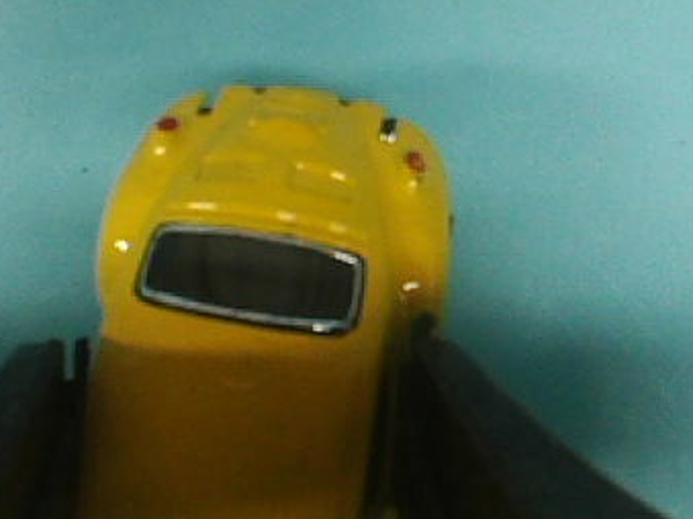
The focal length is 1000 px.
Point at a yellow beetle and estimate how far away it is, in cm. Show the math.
Location: (274, 242)
Edge pixels: (93, 391), (392, 421)
Apparent span = sqrt((392 - 93)^2 + (421 - 391)^2) = 301 px
Real span: about 3.5 cm
Depth = focal length * real span / apparent span = 1000 * 3.5 / 301 = 11.6 cm
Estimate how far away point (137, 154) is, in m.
0.13
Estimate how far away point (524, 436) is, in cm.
9.3
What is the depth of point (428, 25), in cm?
16.7
